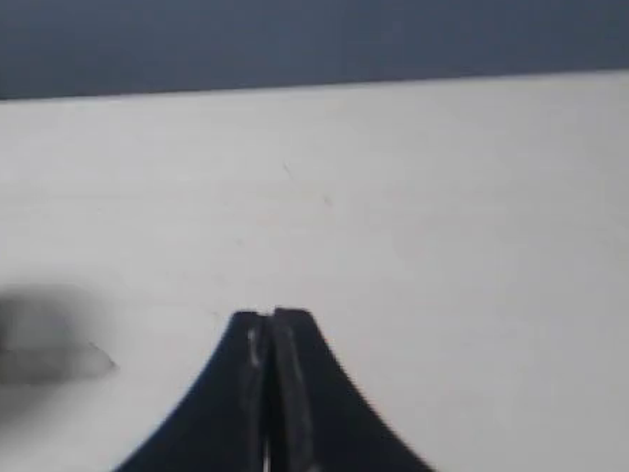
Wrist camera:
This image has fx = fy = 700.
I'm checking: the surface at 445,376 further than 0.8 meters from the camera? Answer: no
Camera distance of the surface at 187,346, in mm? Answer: around 489 millimeters
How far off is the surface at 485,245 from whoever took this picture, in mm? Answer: around 531 millimeters
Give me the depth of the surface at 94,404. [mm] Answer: around 462 millimeters
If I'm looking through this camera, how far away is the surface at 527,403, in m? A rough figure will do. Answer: around 0.43 meters
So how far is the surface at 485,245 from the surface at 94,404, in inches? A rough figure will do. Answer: around 12 inches
